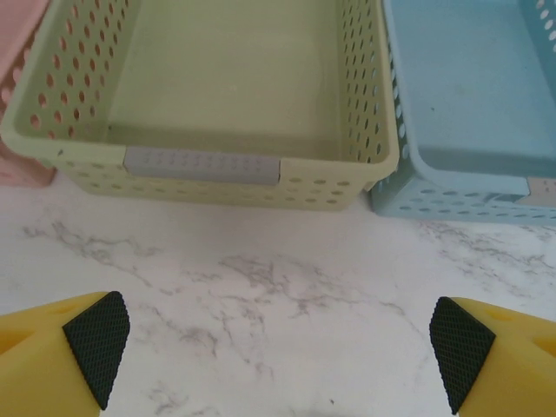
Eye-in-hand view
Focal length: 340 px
| offset from gripper axis to the yellow-green perforated basket at (227,102) | 47 mm to the left, then 11 mm up. |
| Vertical TCP aim correction toward the blue basket at (473,61) (wrist cam) | Up. |
| camera-to-yellow-green perforated basket at (227,102) distance | 288 mm. |
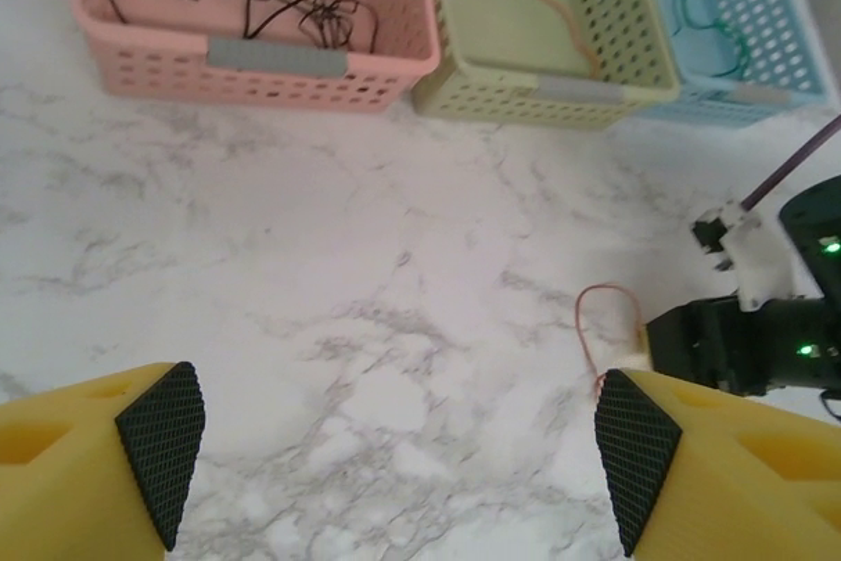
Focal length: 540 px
| offset from gripper axis to the pink basket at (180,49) | 119 mm to the left, then 16 mm up. |
| camera-to-pink basket distance | 285 mm. |
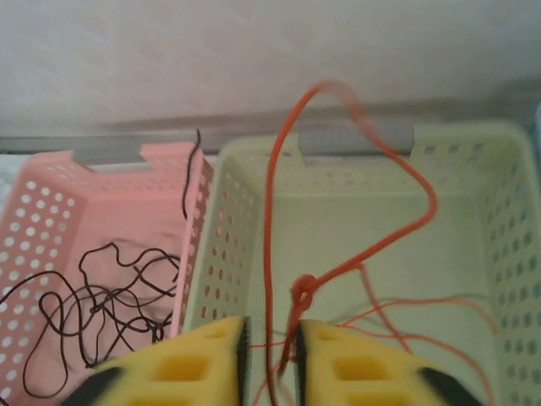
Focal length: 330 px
| camera-to-pink basket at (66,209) distance | 372 mm. |
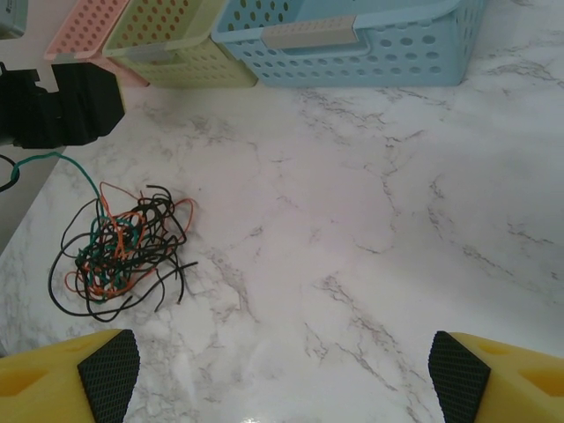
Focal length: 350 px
| camera-to-blue perforated basket at (296,43) distance | 262 mm. |
